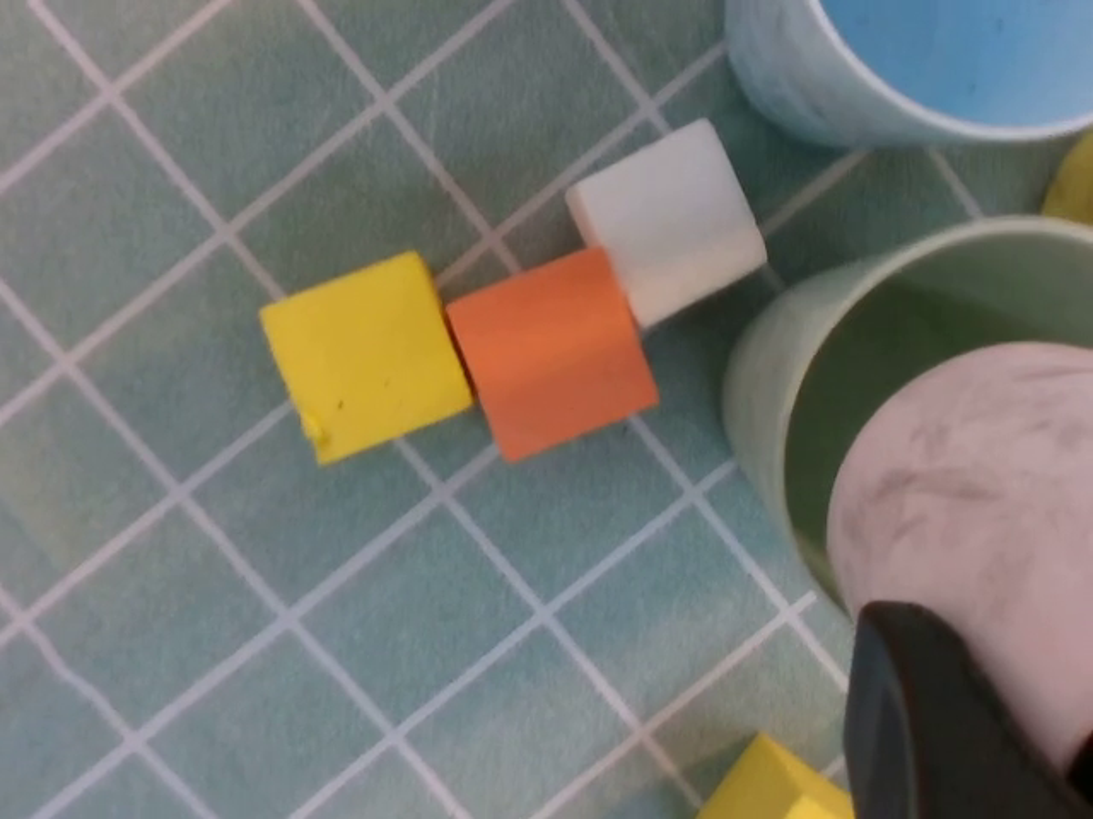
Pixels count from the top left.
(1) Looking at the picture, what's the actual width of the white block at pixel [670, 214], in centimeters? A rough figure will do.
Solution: 3cm
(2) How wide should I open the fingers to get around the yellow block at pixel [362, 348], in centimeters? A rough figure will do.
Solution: 4cm
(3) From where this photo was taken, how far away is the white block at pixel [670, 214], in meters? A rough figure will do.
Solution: 0.23m
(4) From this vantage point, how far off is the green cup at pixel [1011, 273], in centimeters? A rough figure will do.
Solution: 20cm
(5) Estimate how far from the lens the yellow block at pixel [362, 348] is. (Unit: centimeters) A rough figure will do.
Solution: 22cm
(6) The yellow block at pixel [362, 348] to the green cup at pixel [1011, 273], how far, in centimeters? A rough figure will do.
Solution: 13cm
